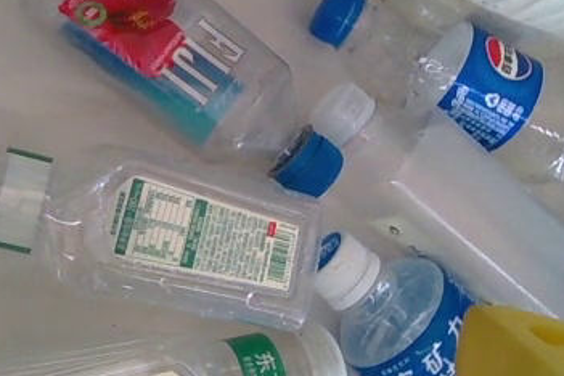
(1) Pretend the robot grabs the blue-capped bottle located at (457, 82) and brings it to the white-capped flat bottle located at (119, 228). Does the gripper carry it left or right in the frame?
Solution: left
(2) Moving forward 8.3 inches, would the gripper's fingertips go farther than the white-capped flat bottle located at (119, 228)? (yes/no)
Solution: yes
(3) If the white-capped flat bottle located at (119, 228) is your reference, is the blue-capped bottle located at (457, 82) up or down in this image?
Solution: up
